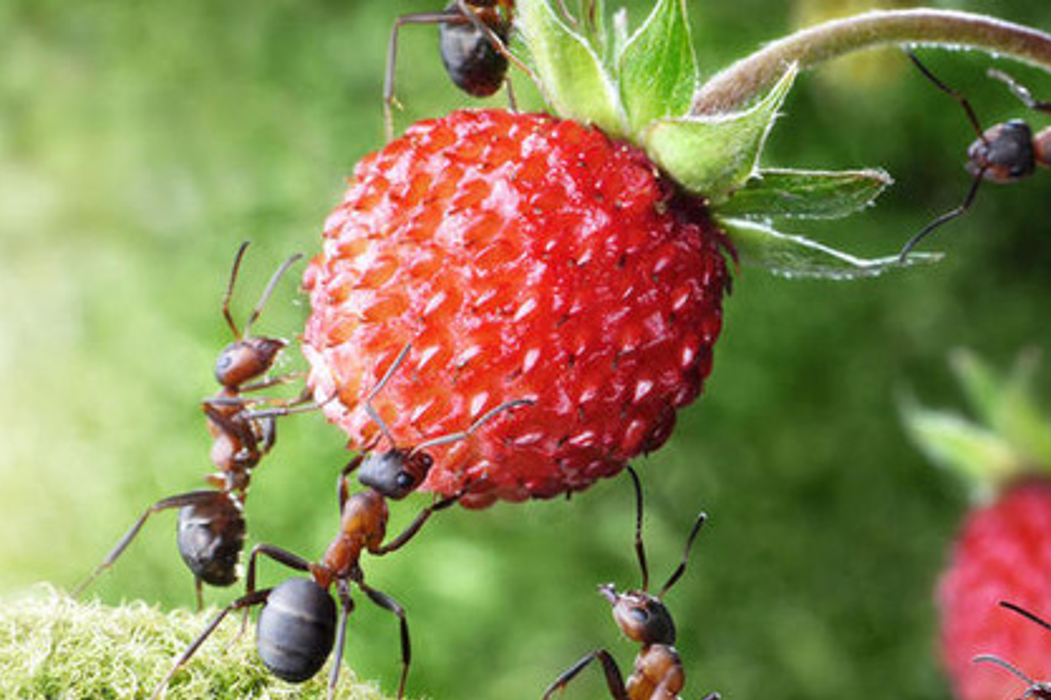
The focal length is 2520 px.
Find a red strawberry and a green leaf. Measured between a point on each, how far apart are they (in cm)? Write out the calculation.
Red strawberry: pixel (512, 303), depth ≈ 7.8 cm
Green leaf: pixel (805, 255), depth ≈ 8.0 cm
Difference in the image plane ≈ 0.9 cm
Depth difference = 8.0 - 7.8 = 0.2 cm
Distance = √(difference in the image plane² + depth difference²) = √(0.9² + 0.2²) = 0.9 cm
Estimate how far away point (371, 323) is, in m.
0.08
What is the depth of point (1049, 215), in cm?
13.2
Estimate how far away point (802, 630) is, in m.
0.13
